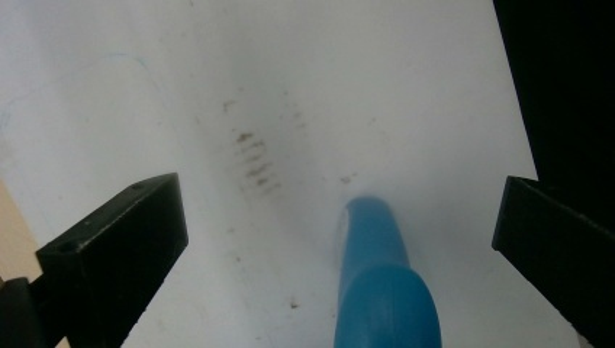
- Distance of the bottle seen at [385, 289] from the lens, in cm? Round it.
- approx. 15 centimetres
- please estimate depth for the surface at [312, 242]
(Unit: cm) Round it.
- approx. 31 centimetres
- From where this photo was taken, how far away is the surface at [438, 296], in cm? Round it.
- approx. 31 centimetres
- how far is it the surface at [289, 137] to the bottle seen at [385, 289]
(Unit: cm) Round it.
- approx. 18 centimetres
- Judging by depth only, is the surface at [535, 54] nearer to the viewer than the surface at [36, 160]? Write 1 for yes and 0 for no.
- 1
